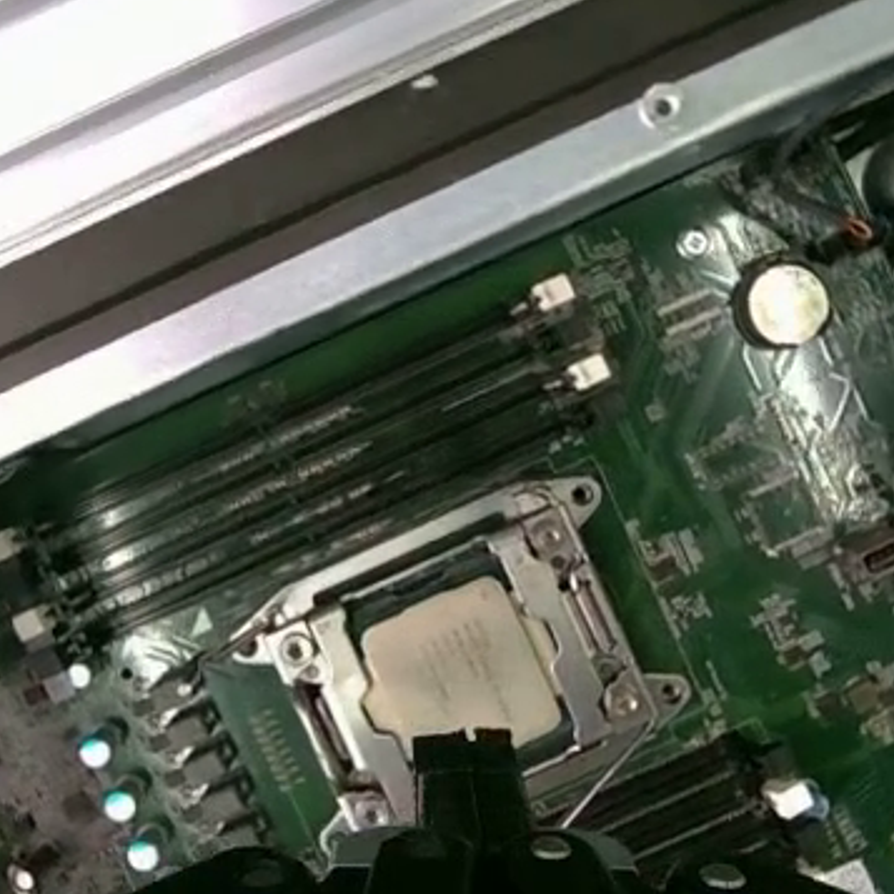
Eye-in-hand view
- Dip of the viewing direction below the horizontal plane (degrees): 84
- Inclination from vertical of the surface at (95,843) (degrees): 87
